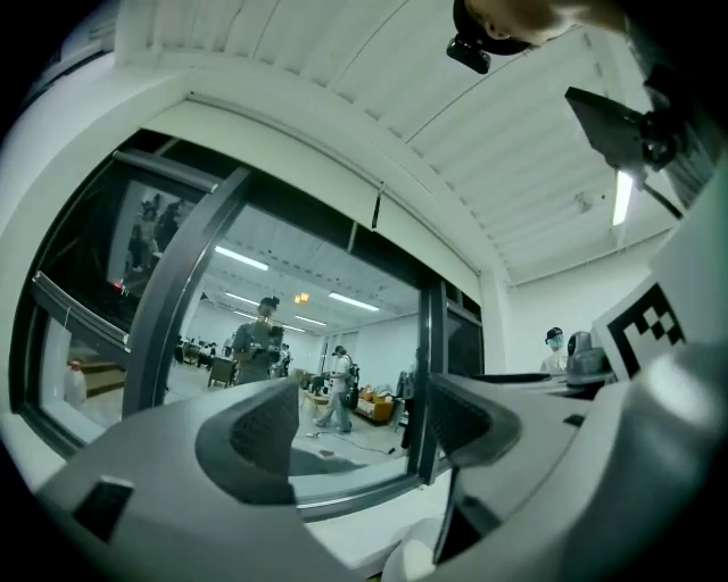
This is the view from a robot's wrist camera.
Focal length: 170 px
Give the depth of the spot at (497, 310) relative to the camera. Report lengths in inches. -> 65 inches, roughly.
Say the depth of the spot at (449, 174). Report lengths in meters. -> The depth is 1.25 meters.
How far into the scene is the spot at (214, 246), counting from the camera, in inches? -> Close to 27 inches.
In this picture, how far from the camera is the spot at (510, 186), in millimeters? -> It's about 1179 millimeters away.
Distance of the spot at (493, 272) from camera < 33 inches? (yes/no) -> no
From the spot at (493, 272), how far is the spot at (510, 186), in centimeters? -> I get 100 centimeters.
